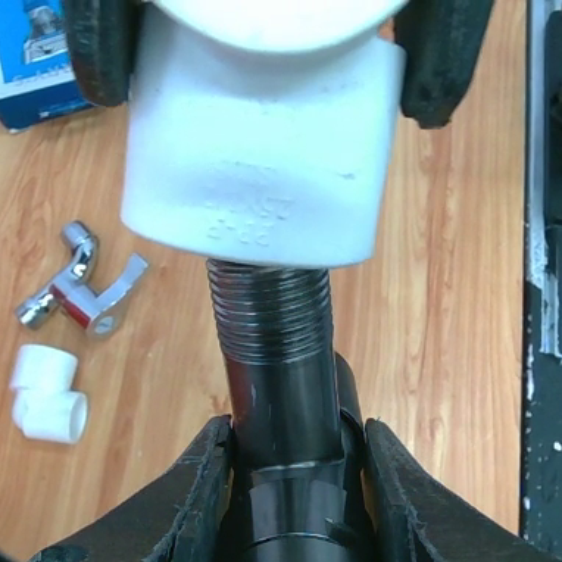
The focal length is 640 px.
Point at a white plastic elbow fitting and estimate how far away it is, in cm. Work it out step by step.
Location: (259, 133)
Opposite edges: (130, 117), (391, 137)
Apparent span = √((391 − 130)² + (137 − 117)²) = 262 px
Physical span ≈ 3.4 cm
Distance = focal length × physical span ÷ apparent span = 640 × 3.4 ÷ 262 = 8.3 cm
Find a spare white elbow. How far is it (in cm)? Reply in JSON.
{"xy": [49, 395], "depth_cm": 40.1}
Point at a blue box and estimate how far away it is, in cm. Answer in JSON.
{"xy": [24, 59], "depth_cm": 48.6}
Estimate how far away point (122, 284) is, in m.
0.43
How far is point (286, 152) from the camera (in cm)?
7.9
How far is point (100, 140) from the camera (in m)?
0.50
